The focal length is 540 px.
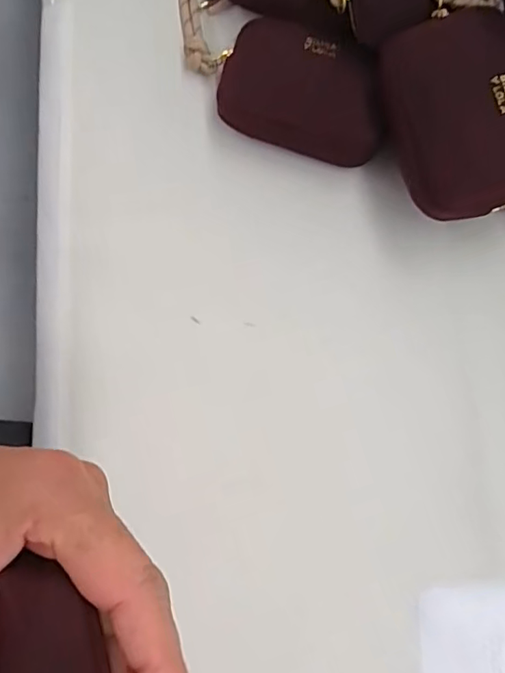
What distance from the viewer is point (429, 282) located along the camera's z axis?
1.147 feet

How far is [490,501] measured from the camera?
0.328m

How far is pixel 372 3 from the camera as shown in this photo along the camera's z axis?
316 mm

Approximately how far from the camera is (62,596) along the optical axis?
14.6cm

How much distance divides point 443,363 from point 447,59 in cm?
18.4

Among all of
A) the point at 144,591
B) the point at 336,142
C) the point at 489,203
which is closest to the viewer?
the point at 144,591

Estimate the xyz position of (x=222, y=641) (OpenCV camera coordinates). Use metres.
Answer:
(-0.018, 0.182, 0.329)

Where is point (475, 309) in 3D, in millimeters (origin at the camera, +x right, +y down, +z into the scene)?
(145, -18, 345)

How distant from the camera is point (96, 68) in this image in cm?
37.2

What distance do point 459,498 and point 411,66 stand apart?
0.262m

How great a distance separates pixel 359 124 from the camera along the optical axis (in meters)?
0.333

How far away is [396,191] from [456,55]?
3.23 inches

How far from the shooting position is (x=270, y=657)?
32.8cm

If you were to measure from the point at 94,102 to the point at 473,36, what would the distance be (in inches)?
9.70

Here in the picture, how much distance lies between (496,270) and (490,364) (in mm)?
61

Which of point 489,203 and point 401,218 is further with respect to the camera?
point 401,218

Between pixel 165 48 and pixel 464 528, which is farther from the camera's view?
pixel 165 48

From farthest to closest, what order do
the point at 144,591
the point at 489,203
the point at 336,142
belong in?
the point at 336,142
the point at 489,203
the point at 144,591

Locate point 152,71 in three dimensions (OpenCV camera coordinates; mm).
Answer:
(-68, -183, 369)

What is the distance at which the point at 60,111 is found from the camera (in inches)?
14.65

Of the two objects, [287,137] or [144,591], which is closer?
[144,591]

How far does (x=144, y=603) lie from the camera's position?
142mm

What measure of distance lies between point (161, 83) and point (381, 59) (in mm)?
150
